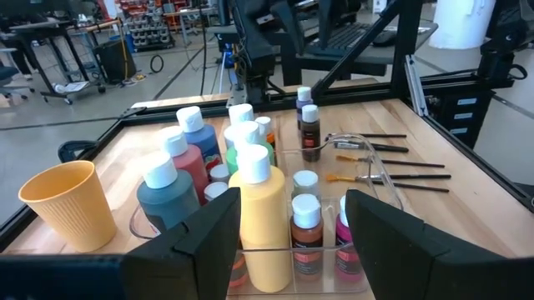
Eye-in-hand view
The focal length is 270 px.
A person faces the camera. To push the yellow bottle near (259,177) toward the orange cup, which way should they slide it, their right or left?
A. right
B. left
A

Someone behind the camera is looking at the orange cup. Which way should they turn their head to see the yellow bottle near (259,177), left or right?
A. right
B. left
A

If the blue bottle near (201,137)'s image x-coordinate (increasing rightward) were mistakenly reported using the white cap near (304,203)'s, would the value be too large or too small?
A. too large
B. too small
A

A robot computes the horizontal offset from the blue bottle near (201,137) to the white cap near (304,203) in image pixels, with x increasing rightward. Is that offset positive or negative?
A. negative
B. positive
B

